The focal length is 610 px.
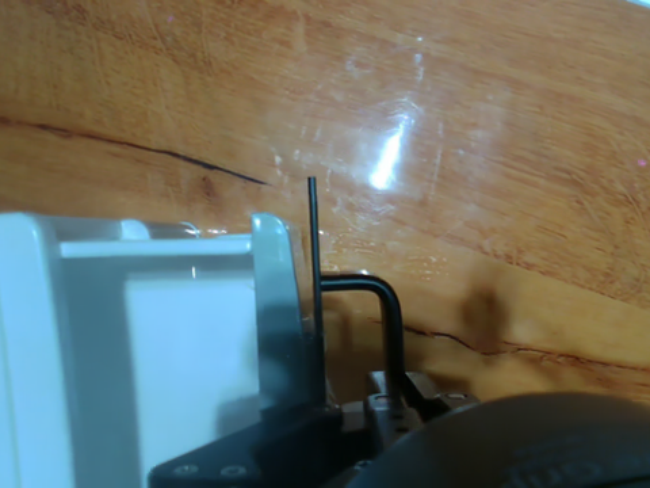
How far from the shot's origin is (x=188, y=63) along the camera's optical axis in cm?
37.0

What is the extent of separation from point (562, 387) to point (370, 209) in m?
0.154

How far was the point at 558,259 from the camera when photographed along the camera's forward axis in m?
0.368

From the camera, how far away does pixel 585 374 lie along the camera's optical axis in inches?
14.54

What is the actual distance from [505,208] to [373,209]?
7.8 cm

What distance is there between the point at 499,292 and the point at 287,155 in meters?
0.150

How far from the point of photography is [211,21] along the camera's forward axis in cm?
37.0

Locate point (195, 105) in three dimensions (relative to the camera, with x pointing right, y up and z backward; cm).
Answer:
(-7.9, 8.5, -37.1)

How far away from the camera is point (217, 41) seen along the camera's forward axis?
37.0 cm

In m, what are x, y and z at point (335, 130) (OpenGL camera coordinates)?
(0.006, 0.068, -0.369)

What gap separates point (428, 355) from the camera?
1.216 feet

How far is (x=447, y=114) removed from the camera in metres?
0.368

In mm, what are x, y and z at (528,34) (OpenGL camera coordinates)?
(119, 122, -367)

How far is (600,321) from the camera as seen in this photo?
0.369 m

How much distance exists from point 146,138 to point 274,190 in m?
0.085

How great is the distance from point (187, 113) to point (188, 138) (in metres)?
0.016

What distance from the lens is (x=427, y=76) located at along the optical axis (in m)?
0.368

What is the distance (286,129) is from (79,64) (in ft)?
0.440
